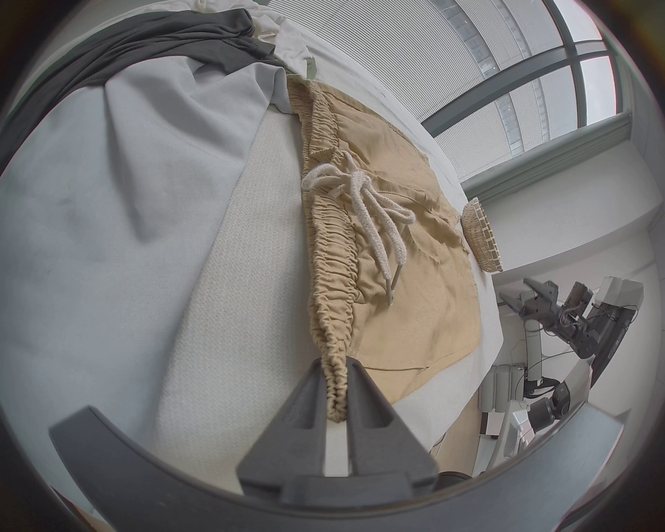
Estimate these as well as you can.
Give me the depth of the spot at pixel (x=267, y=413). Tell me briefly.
Somewhere near 77 mm.
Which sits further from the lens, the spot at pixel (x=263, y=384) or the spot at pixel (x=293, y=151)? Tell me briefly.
The spot at pixel (x=293, y=151), I'd say.
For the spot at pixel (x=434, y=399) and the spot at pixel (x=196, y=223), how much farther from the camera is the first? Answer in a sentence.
The gap is 95 mm.
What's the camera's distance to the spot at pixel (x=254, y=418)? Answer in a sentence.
It's roughly 72 mm from the lens.
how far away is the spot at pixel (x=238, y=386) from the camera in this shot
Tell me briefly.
74 mm or so.
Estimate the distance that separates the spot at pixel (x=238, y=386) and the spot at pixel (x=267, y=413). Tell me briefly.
Estimated: 23 mm.
